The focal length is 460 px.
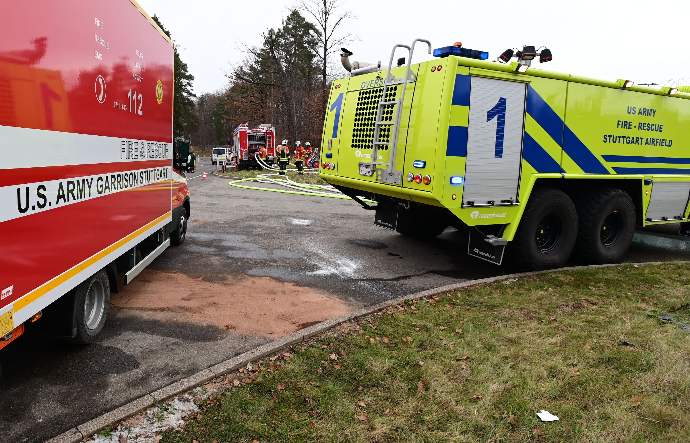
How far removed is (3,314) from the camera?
262 cm

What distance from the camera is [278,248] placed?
8305mm

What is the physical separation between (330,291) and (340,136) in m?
2.78

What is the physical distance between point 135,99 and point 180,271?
8.83ft

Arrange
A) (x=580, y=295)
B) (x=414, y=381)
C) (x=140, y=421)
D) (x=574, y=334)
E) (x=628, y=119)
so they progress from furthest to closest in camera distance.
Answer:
(x=628, y=119) → (x=580, y=295) → (x=574, y=334) → (x=414, y=381) → (x=140, y=421)

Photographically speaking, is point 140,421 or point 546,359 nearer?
point 140,421

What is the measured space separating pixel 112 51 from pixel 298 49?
163ft

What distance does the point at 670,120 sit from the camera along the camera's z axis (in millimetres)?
7977

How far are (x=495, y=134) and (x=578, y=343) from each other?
116 inches

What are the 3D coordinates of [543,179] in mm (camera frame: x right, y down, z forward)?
(2949, -626, 6758)

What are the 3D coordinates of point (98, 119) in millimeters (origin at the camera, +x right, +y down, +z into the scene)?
(-2098, -866, 3883)

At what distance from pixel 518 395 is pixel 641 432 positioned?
77 centimetres

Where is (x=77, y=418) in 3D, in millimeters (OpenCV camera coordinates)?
(-1803, 1324, 3072)

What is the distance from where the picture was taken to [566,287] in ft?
20.1

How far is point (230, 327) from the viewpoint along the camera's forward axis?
464cm

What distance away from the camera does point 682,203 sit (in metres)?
8.57

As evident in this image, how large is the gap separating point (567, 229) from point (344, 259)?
3.55 meters

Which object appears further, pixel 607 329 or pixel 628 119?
pixel 628 119

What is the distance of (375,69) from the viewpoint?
7.18 m

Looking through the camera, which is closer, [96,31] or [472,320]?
[96,31]

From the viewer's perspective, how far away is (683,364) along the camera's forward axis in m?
3.65

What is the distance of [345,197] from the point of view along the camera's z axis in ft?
53.0

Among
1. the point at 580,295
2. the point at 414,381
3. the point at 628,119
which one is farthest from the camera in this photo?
the point at 628,119
